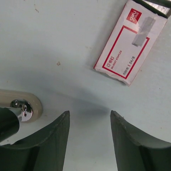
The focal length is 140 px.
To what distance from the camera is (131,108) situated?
153 mm

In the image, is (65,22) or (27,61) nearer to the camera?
(65,22)

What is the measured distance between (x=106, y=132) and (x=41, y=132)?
0.097 metres

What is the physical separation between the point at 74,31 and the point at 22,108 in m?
0.104

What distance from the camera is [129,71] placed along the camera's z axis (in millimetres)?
130

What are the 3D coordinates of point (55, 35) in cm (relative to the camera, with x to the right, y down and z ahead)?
(-3.0, -5.0, 14.1)

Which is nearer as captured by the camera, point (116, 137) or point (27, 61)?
point (116, 137)

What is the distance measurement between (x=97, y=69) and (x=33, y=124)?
4.56 inches

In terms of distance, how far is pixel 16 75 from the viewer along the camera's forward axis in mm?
165

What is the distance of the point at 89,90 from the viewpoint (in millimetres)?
154

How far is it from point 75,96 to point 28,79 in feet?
0.190

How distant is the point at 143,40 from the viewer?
0.118 meters

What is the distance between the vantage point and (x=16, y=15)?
14.2cm

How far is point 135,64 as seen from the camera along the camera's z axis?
127mm

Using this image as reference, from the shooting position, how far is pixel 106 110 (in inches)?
6.25

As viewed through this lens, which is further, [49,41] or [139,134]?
[49,41]

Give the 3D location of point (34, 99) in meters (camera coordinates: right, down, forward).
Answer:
(-0.060, 0.016, 0.168)

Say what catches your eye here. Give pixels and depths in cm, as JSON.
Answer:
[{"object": "stapler", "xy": [8, 101], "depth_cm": 16.8}]
